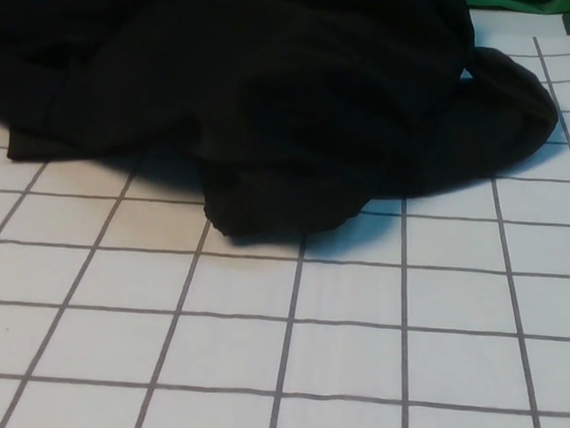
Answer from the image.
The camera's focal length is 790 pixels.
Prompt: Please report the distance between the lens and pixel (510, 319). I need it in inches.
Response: 12.8 inches

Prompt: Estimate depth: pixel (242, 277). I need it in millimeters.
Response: 351 millimeters

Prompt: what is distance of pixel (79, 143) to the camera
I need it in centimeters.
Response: 41.7 centimeters

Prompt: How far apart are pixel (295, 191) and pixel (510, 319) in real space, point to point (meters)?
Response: 0.106 meters

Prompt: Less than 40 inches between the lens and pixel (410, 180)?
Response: Yep

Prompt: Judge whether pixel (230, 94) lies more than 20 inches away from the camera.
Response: Nope

